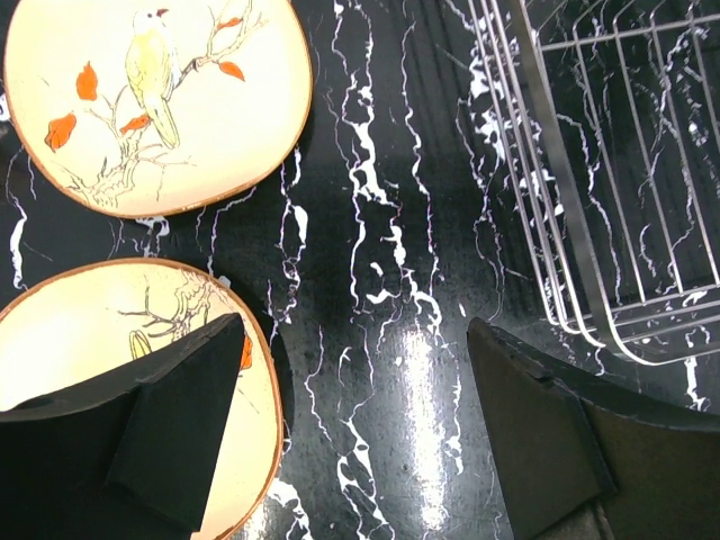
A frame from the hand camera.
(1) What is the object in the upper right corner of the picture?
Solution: It is a metal wire rack.
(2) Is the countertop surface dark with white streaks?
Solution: Yes, it is.
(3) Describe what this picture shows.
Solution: Two cream plates decorated with branches and orange leaves sit on a black marbled surface near a metal wire rack, with dark gripper fingers at the bottom of the view.
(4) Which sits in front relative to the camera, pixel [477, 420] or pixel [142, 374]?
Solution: pixel [142, 374]
